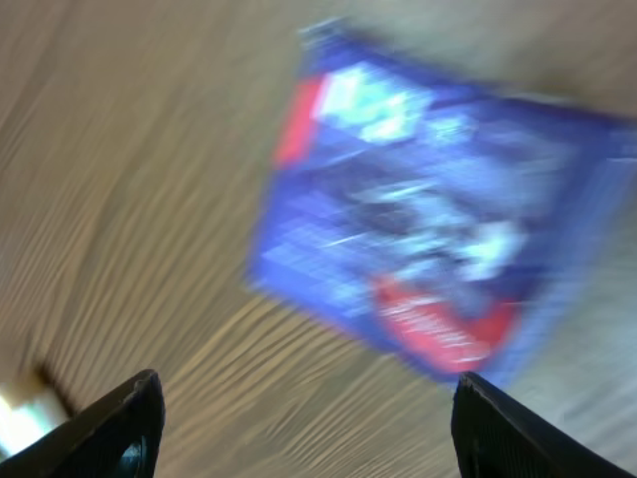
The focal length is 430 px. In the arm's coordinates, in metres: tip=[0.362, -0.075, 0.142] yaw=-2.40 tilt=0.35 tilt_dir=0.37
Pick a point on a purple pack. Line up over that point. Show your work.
Purple pack: pixel (451, 185)
Spot straight below the gripper: (380, 255)
Error right in the image ~ 0.026 m
Error up in the image ~ 0.031 m
Image right, in the arm's axes = (cos(yaw), sin(yaw)) = (cos(-2.40), sin(-2.40)) = (-0.737, -0.675)
Image up, in the arm's axes = (-sin(yaw), cos(yaw)) = (0.675, -0.737)
Move = error right * image right + error up * image up = 0.026 * (-0.737, -0.675) + 0.031 * (0.675, -0.737) = (0.002, -0.040) m
Goal = tip + move = (0.362, -0.075) + (0.002, -0.040) = (0.364, -0.115) m
Distance to move = sqrt(0.002**2 + (-0.040)**2) = 0.040 m
Lined up to begin with (within 0.02 m)? 0.040 >= 0.02, so no
